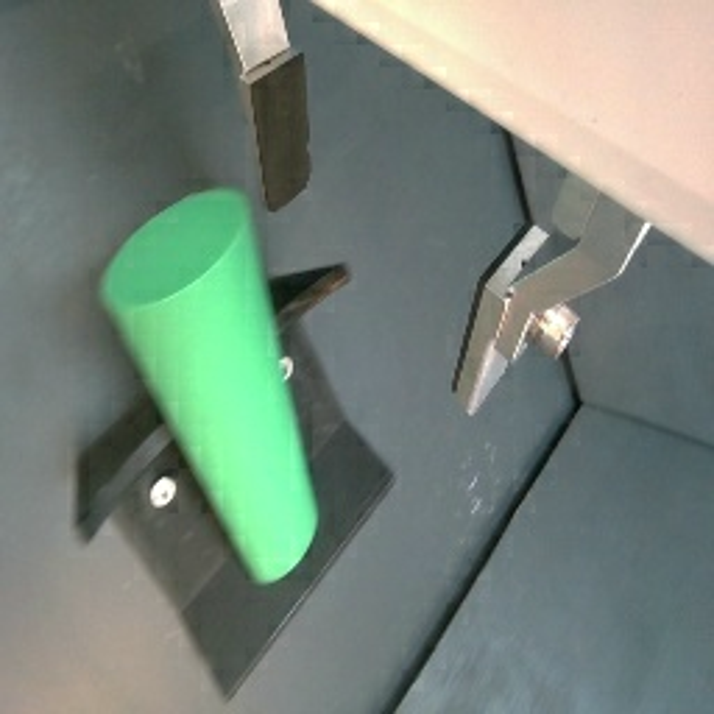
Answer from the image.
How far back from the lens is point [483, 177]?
Roughly 32.9cm from the viewpoint.
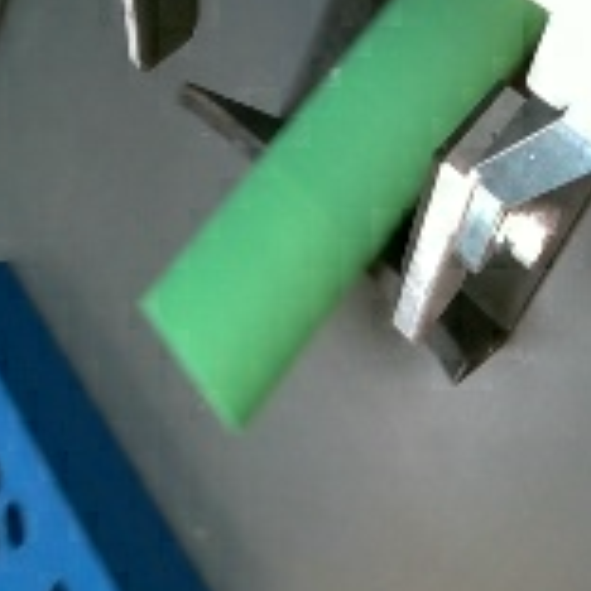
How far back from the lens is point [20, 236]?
Roughly 36.4cm from the viewpoint.
